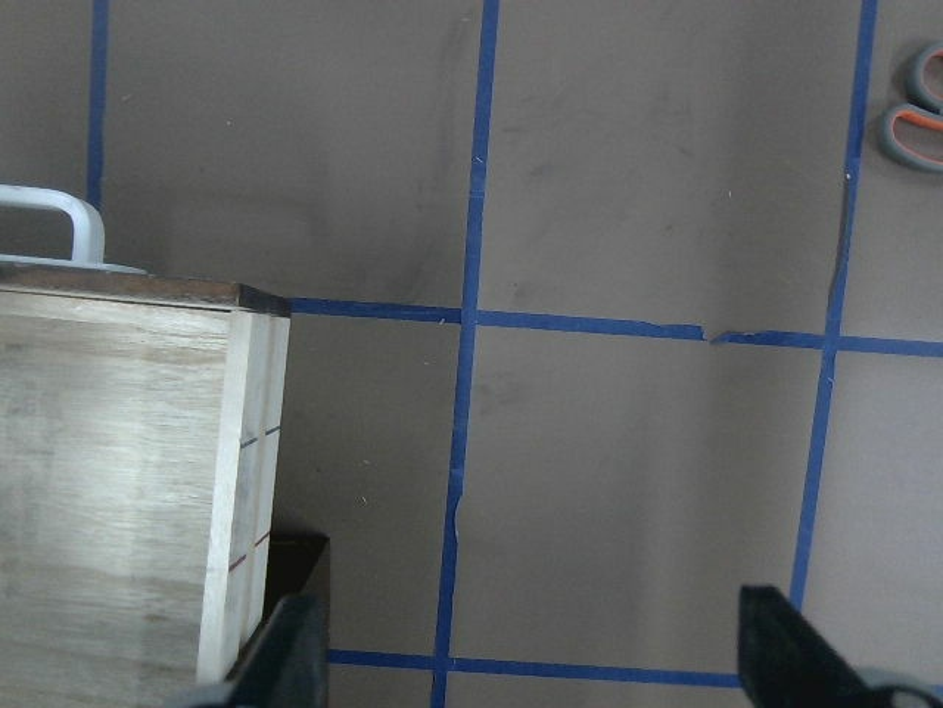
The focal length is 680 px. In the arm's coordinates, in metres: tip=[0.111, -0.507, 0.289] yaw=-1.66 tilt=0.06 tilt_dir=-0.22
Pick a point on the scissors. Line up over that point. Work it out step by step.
Scissors: pixel (918, 73)
Where the gripper would land: (493, 426)
Offset right in the picture ~ 0.268 m
Offset up in the picture ~ 0.216 m
Picture right, in the arm's axes = (cos(yaw), sin(yaw)) = (cos(-1.66), sin(-1.66)) = (-0.089, -0.996)
Picture up, in the arm's axes = (-sin(yaw), cos(yaw)) = (0.996, -0.089)
Move = offset right * picture right + offset up * picture up = 0.268 * (-0.089, -0.996) + 0.216 * (0.996, -0.089) = (0.191, -0.286) m
New position = tip + move = (0.111, -0.507) + (0.191, -0.286) = (0.302, -0.793) m
Length of the move = sqrt(0.191**2 + (-0.286)**2) = 0.344 m
Lined up before the move (within 0.02 m)? 0.344 >= 0.02, so no
